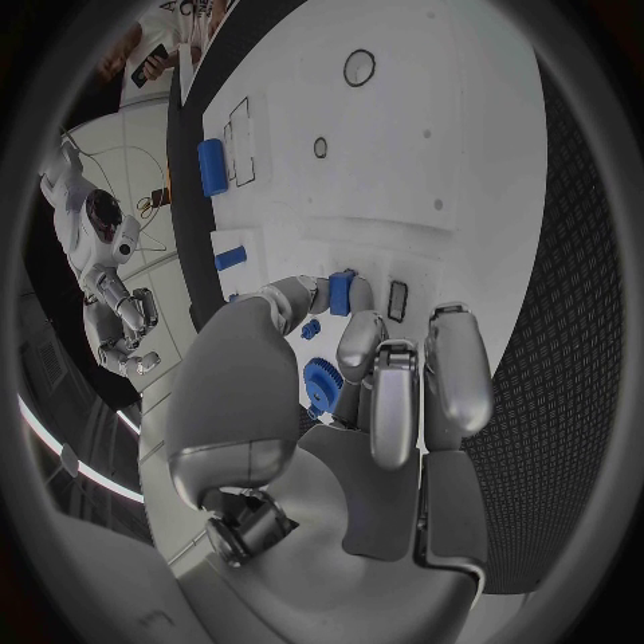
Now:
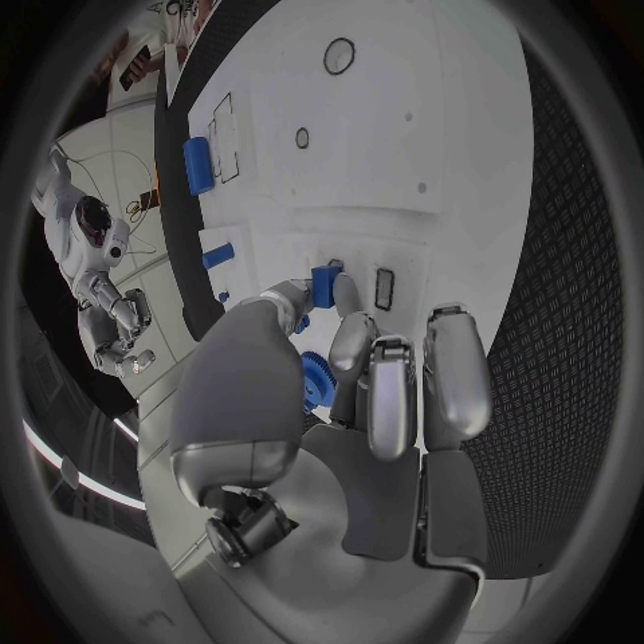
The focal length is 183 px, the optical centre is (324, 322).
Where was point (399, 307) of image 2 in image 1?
[411, 320]
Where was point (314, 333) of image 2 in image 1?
[325, 340]
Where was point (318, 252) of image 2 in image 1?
[333, 261]
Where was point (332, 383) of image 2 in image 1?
[338, 387]
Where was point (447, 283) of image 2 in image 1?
[459, 298]
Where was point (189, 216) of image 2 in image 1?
[201, 217]
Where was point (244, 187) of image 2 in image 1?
[259, 192]
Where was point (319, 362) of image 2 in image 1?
[328, 369]
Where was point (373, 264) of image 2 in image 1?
[388, 276]
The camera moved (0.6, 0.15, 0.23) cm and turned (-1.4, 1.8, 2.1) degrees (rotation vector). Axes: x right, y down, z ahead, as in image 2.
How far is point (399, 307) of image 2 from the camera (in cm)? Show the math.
In image 1: (411, 320)
Lens distortion: small
Without the rotation = (411, 320) rotated by (1.4, -1.8, -2.1) degrees = (404, 313)
Shift in y = 313 - 307 = 6 px, too small to triangulate
Estimated depth ≈ 11.7 cm
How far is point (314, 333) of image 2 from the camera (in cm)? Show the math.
In image 1: (325, 340)
Lens distortion: small
Without the rotation = (325, 340) rotated by (1.4, -1.8, -2.1) degrees = (320, 336)
Shift in x = 320 - 314 = 6 px, too small to triangulate
Estimated depth ≈ 19.6 cm
